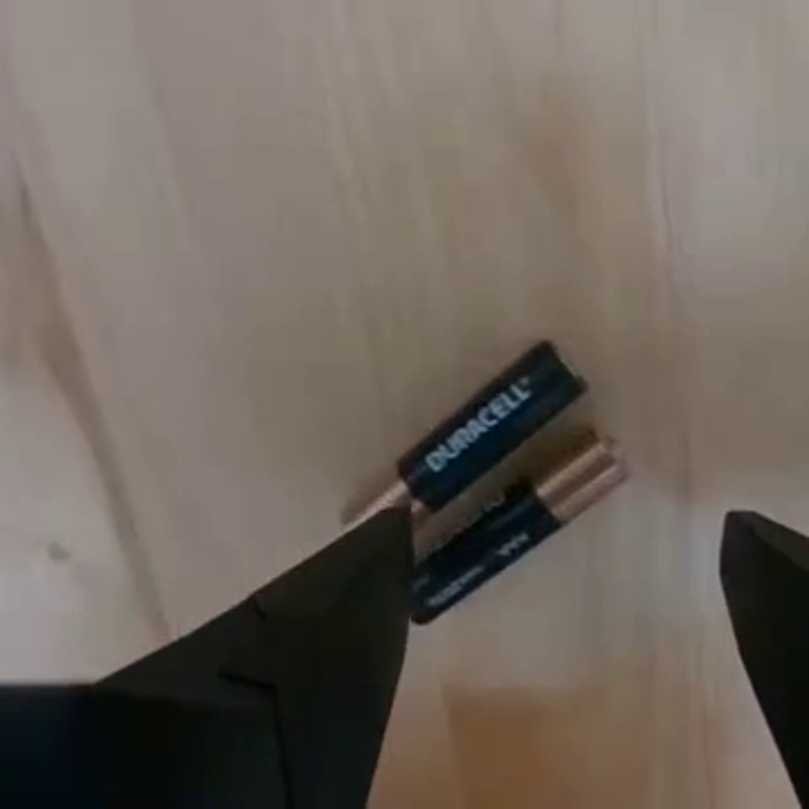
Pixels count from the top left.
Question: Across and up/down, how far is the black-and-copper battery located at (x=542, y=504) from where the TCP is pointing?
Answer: Left 0.2 inches, then up 0.2 inches

